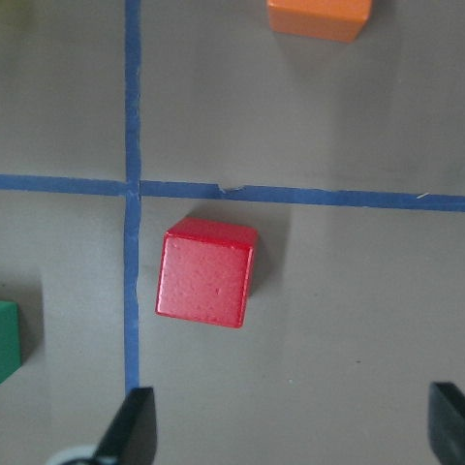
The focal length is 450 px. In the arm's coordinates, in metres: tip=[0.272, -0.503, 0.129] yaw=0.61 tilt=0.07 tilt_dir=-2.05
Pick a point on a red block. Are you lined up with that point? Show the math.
Red block: at (207, 257)
Spot straight below the gripper: (287, 295)
Gap right in the picture ≈ -0.042 m
Gap up in the picture ≈ 0.036 m
Picture right, in the arm's axes = (cos(yaw), sin(yaw)) = (cos(0.61), sin(0.61)) = (0.820, 0.573)
Picture up, in the arm's axes = (-sin(yaw), cos(yaw)) = (-0.573, 0.820)
Move = gap right * picture right + gap up * picture up = -0.042 * (0.820, 0.573) + 0.036 * (-0.573, 0.820) = (-0.055, 0.005) m
Target = tip + move = (0.272, -0.503) + (-0.055, 0.005) = (0.217, -0.498) m
Length of the move = sqrt((-0.055)^2 + 0.005^2) = 0.055 m
Lined up (within 0.02 m)? 0.055 >= 0.02, so no
